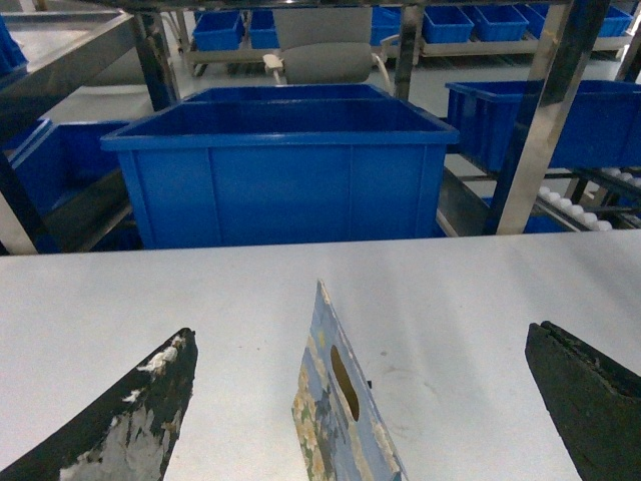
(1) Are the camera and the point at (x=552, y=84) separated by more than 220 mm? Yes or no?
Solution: Yes.
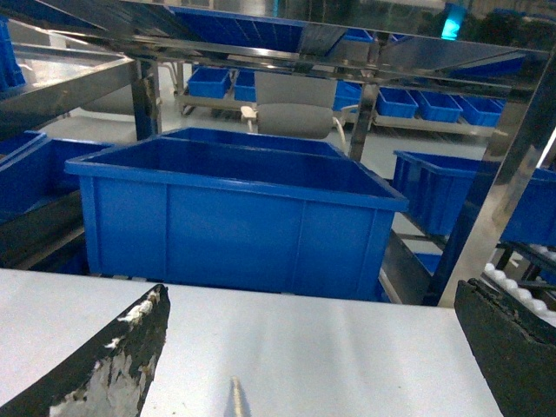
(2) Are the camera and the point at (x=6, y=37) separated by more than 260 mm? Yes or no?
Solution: Yes.
